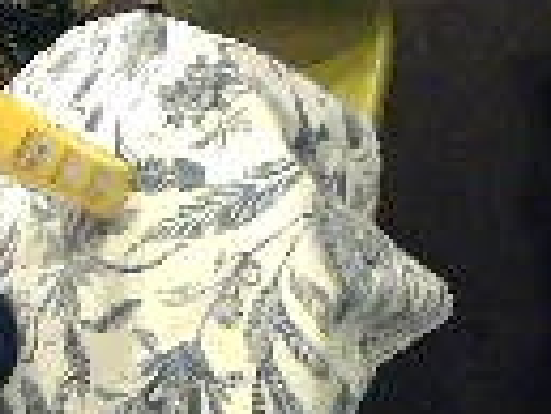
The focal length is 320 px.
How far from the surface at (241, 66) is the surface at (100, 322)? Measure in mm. 220
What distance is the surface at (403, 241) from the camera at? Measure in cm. 99.2
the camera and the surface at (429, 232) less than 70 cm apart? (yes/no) No.
